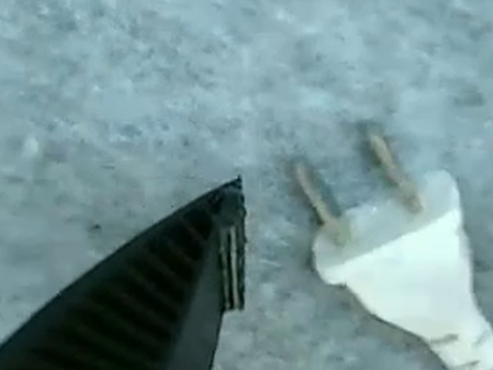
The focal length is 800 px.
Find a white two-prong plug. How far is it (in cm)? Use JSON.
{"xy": [397, 249], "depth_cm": 12.5}
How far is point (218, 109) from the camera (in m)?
0.123
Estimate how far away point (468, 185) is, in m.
0.128
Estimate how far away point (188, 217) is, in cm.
12.2
